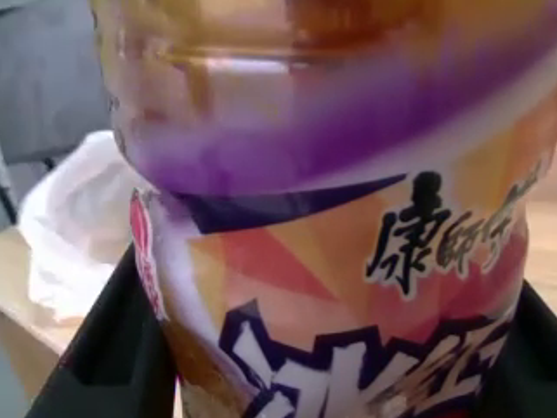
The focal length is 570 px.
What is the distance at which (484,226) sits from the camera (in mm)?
71

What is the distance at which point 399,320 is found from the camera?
7.4cm

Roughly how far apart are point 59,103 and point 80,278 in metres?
0.701

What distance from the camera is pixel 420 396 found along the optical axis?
8.2cm

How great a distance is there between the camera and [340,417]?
0.080 m

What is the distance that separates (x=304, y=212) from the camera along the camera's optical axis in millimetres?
67

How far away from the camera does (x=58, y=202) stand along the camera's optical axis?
2.341 feet

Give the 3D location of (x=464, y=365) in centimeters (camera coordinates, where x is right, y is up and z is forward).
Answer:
(2.6, -2.2, 8.2)

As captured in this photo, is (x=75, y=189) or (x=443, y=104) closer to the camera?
(x=443, y=104)

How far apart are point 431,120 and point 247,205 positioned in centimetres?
2.2

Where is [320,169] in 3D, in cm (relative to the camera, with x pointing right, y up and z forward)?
(0.5, 0.4, 6.4)

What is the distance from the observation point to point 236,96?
0.061m

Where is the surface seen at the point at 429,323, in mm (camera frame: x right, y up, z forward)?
(20, -15, 75)

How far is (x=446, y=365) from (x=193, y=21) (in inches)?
2.22

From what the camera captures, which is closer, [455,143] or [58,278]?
[455,143]

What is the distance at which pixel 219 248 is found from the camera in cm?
7.1

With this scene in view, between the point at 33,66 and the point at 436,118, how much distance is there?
1.401 metres

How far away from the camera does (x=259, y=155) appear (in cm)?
6.3

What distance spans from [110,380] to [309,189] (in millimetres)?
43

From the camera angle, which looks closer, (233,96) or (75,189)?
(233,96)

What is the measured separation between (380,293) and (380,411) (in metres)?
0.021
